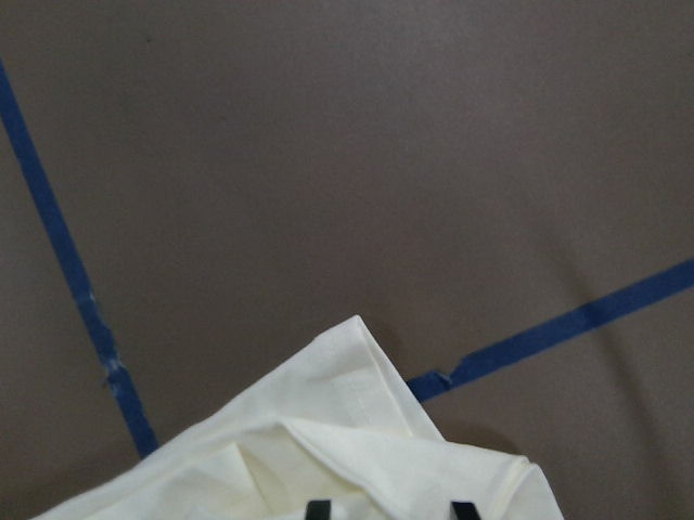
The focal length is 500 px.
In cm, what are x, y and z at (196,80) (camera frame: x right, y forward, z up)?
(-6.7, 22.3, 7.9)

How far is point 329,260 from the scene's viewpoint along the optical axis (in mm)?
212

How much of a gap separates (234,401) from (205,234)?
2.84 inches

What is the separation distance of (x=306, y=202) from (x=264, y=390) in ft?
0.26

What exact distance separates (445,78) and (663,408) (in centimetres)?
15.6

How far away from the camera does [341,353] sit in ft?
0.67

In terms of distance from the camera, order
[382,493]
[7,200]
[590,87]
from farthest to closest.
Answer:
[7,200] > [590,87] > [382,493]

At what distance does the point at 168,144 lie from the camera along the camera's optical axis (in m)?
0.22

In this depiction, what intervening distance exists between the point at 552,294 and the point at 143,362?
0.17 m

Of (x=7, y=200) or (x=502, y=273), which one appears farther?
(x=7, y=200)

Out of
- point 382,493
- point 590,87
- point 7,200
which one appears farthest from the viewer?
point 7,200

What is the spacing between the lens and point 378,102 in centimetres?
21.2

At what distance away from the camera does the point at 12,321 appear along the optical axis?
229mm

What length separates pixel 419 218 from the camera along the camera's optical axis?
0.21 metres

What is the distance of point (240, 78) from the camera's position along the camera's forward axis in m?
0.22

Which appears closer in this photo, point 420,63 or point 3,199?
point 420,63

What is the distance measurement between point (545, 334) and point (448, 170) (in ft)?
0.25

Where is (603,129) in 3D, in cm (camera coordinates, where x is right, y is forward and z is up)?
(10.2, 20.0, 5.2)

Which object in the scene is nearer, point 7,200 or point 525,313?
point 525,313

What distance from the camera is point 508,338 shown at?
7.90 inches

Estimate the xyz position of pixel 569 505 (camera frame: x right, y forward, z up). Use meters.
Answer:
(0.086, 0.194, -0.096)

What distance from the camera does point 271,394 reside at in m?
0.20

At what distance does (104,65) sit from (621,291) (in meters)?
0.24
